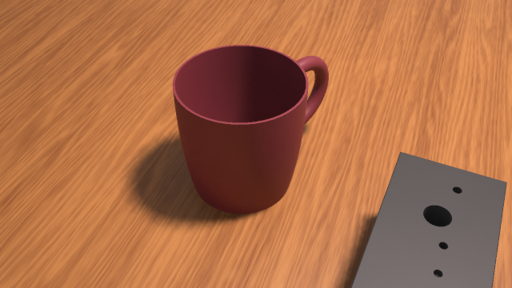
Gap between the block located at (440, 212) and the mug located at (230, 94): 2.3 inches
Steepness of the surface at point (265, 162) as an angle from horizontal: 88°
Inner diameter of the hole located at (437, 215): 0.6 inches
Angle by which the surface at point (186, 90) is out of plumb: 1°
